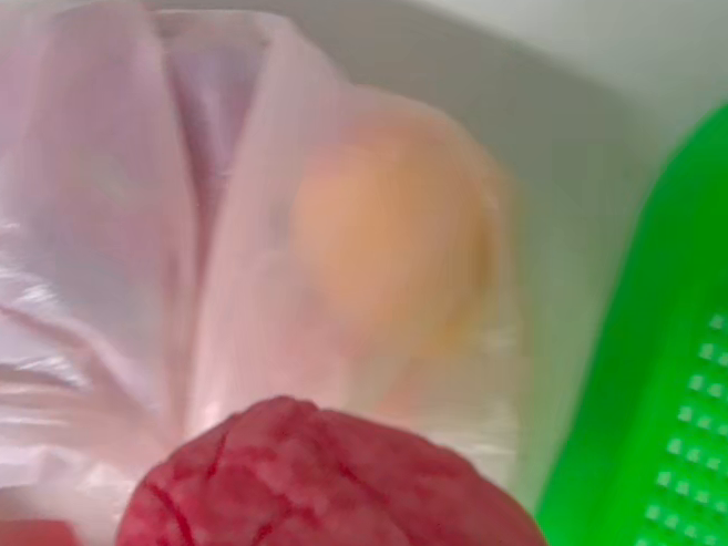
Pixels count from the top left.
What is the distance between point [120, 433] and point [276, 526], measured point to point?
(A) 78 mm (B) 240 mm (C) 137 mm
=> (C)
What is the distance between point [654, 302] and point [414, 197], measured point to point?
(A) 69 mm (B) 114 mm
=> (A)
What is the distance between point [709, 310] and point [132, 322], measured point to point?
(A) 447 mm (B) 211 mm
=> (B)
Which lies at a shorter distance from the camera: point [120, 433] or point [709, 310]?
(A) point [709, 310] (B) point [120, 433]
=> (B)
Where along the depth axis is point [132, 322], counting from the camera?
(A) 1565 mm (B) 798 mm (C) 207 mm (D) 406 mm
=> (C)
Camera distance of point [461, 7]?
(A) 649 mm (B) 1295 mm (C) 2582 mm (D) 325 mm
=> (D)
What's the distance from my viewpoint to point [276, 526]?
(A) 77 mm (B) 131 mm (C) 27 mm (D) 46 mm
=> (A)
